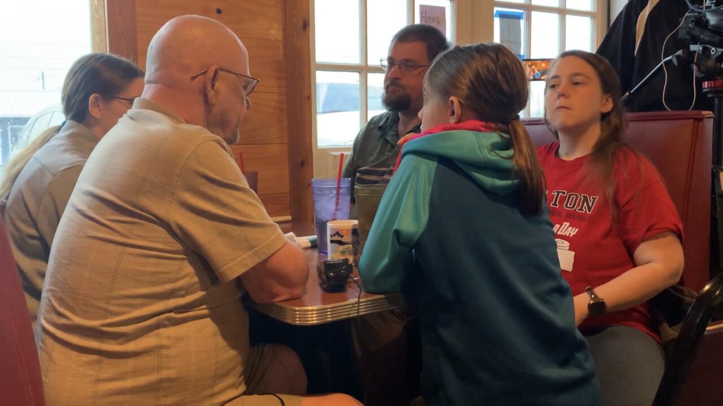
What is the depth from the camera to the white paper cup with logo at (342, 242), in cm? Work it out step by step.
Edge pixels: (352, 219), (353, 265)
Real size across the view ≈ 10.5 cm
Size in the image = √((353 - 352)² + (265 - 219)²) = 46 px
Focal length ≈ 510 px
Distance from the camera = focal length · real size / size in the image = 510 · 10.5 / 46 = 116.4 cm
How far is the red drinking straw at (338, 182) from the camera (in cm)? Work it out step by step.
Edge pixels: (342, 152), (334, 220)
Real size across the view ≈ 17.0 cm
Size in the image = √((342 - 334)² + (220 - 152)²) = 68 px
Distance from the camera = focal length · real size / size in the image = 510 · 17.0 / 68 = 127.5 cm
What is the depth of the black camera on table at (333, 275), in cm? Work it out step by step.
Edge pixels: (317, 271), (352, 271)
Real size across the view ≈ 7.0 cm
Size in the image = 352 - 317 = 35 px
Distance from the camera = focal length · real size / size in the image = 510 · 7.0 / 35 = 102.0 cm
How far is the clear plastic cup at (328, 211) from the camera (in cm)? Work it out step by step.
Edge pixels: (324, 178), (326, 254)
Real size across the view ≈ 19.3 cm
Size in the image = √((326 - 324)² + (254 - 178)²) = 76 px
Distance from the camera = focal length · real size / size in the image = 510 · 19.3 / 76 = 129.5 cm
